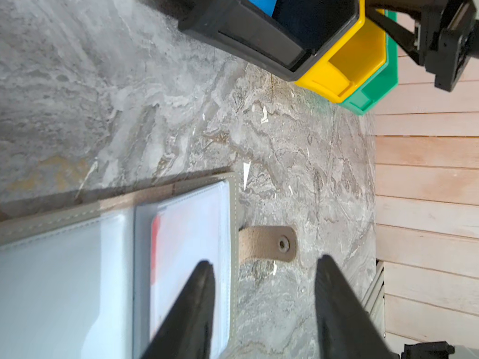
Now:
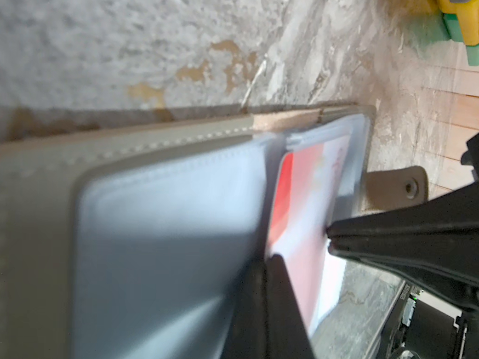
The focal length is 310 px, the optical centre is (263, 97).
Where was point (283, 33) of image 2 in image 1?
[112, 139]
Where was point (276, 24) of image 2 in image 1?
[104, 135]
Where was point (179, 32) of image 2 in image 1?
[9, 161]
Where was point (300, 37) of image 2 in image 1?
[132, 138]
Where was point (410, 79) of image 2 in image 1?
[288, 139]
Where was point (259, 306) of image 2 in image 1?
on the gripper
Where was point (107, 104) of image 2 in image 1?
out of view
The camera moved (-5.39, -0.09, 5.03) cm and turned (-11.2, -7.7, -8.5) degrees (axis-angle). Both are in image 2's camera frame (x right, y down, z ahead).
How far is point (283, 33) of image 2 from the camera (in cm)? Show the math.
Match in image 1: (112, 139)
Lens distortion: small
Without the rotation = (112, 139) rotated by (11.2, 7.7, 8.5) degrees = (161, 59)
Parallax in x = 161 - 283 = -122 px
Pixels from centre = 161 - 263 = -102 px
Depth = (focal length × move right - pixels from centre × move ahead) / parallax = (310 × (-5.39) - (-102) × 5.03) / (-122) = (-1670.9 - (-513.06)) / (-122) = -1157.84 / (-122) = 9.5 cm
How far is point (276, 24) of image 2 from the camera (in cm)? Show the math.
Match in image 1: (104, 135)
Lens distortion: small
Without the rotation = (104, 135) rotated by (11.2, 7.7, 8.5) degrees = (154, 54)
Parallax in x = 154 - 276 = -122 px
Pixels from centre = 154 - 263 = -109 px
Depth = (focal length × move right - pixels from centre × move ahead) / parallax = (310 × (-5.39) - (-109) × 5.03) / (-122) = (-1670.9 - (-548.27)) / (-122) = -1122.63 / (-122) = 9.2 cm
